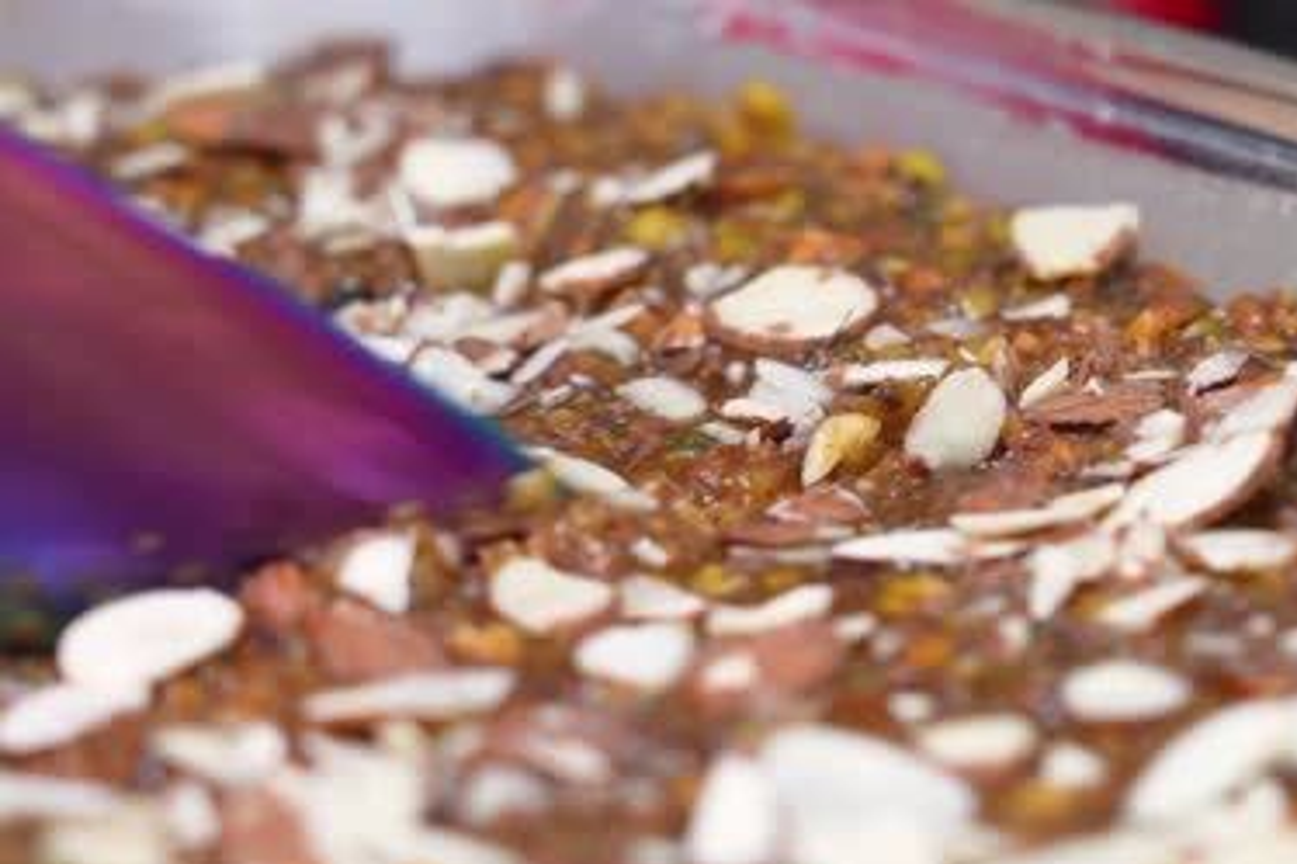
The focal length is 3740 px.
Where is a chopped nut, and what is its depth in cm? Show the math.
Position in the image: (147, 636)
Opposite edges: (57, 661), (241, 612)
Apparent size = sqrt((241 - 57)**2 + (661 - 612)**2) = 190 px
Physical size ~ 1.6 cm
Distance from the camera = focal length * physical size / apparent size = 3740 * 1.6 / 190 = 31.5 cm
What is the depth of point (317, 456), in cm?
32.8
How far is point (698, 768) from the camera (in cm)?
28.6
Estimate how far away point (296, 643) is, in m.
0.309
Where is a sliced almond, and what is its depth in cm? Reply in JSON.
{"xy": [1232, 754], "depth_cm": 28.2}
